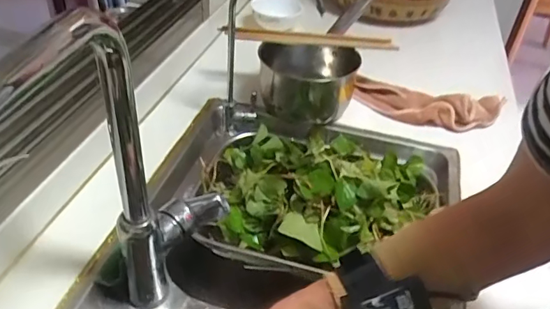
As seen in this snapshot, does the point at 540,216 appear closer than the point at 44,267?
Yes

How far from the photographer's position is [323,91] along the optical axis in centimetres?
73.9

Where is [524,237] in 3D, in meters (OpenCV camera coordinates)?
(0.202, 0.067, 0.389)

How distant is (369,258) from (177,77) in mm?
535

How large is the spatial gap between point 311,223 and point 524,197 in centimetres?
26.3

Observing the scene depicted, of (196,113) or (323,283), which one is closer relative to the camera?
(323,283)

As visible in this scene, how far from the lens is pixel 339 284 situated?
43.1 cm

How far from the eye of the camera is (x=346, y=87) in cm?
73.1

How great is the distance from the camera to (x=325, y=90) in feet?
2.421

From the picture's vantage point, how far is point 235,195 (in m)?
0.646

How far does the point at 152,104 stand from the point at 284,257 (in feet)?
1.199

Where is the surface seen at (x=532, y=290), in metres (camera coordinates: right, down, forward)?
(0.267, 0.141, 0.498)

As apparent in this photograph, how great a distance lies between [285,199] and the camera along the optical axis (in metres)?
0.631

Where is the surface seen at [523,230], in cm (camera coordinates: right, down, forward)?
(20.1, 6.1, 38.9)

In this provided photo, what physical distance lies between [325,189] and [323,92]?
0.184 meters

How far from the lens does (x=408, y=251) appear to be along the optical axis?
0.421 m

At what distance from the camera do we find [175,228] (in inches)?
20.26

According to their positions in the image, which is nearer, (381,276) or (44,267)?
(381,276)

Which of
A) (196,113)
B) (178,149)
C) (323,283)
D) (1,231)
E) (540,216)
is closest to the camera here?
(540,216)

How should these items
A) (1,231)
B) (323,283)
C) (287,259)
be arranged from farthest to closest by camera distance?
(287,259) > (1,231) > (323,283)

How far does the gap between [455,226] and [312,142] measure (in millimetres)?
354

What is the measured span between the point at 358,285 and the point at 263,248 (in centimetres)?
23.0

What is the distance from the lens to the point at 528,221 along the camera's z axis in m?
0.388
